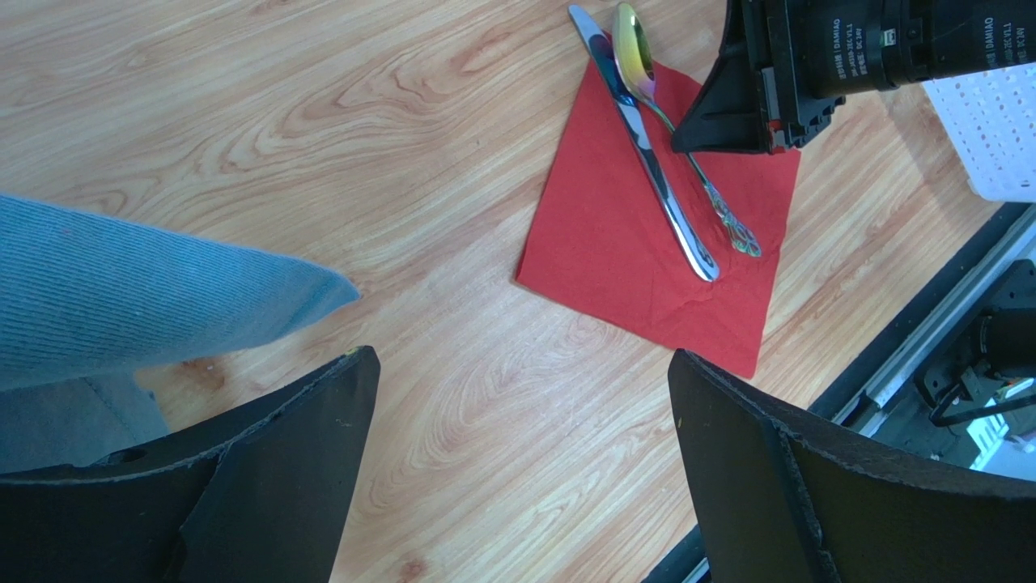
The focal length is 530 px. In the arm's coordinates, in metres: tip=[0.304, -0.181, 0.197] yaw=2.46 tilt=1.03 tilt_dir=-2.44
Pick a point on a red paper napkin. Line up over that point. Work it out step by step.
Red paper napkin: pixel (609, 249)
Where the gripper would land: (432, 362)
Gap right in the image ≈ 0.120 m
Gap up in the image ≈ 0.081 m
Image right, in the arm's axes = (cos(yaw), sin(yaw)) = (cos(2.46), sin(2.46)) = (-0.777, 0.630)
Image up, in the arm's axes = (-sin(yaw), cos(yaw)) = (-0.630, -0.777)
Move = gap right * image right + gap up * image up = 0.120 * (-0.777, 0.630) + 0.081 * (-0.630, -0.777) = (-0.144, 0.013) m
Target = tip + move = (0.304, -0.181) + (-0.144, 0.013) = (0.160, -0.168) m
Length of the move = sqrt((-0.144)^2 + 0.013^2) = 0.145 m
Lined up already (within 0.02 m)? 0.145 >= 0.02, so no
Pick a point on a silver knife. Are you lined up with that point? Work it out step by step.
Silver knife: pixel (654, 170)
Where the gripper would land: (432, 362)
Gap right in the image ≈ 0.156 m
Gap up in the image ≈ 0.142 m
Image right, in the arm's axes = (cos(yaw), sin(yaw)) = (cos(2.46), sin(2.46)) = (-0.777, 0.630)
Image up, in the arm's axes = (-sin(yaw), cos(yaw)) = (-0.630, -0.777)
Move = gap right * image right + gap up * image up = 0.156 * (-0.777, 0.630) + 0.142 * (-0.630, -0.777) = (-0.211, -0.012) m
Target = tip + move = (0.304, -0.181) + (-0.211, -0.012) = (0.093, -0.193) m
Length of the move = sqrt((-0.211)^2 + (-0.012)^2) = 0.211 m
Lined up (within 0.02 m)? 0.211 >= 0.02, so no
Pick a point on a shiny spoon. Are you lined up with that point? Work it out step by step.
Shiny spoon: pixel (634, 49)
Where the gripper would land: (432, 362)
Gap right in the image ≈ 0.131 m
Gap up in the image ≈ 0.222 m
Image right, in the arm's axes = (cos(yaw), sin(yaw)) = (cos(2.46), sin(2.46)) = (-0.777, 0.630)
Image up, in the arm's axes = (-sin(yaw), cos(yaw)) = (-0.630, -0.777)
Move = gap right * image right + gap up * image up = 0.131 * (-0.777, 0.630) + 0.222 * (-0.630, -0.777) = (-0.242, -0.090) m
Target = tip + move = (0.304, -0.181) + (-0.242, -0.090) = (0.062, -0.271) m
Length of the move = sqrt((-0.242)^2 + (-0.090)^2) = 0.258 m
Lined up (within 0.02 m)? 0.258 >= 0.02, so no
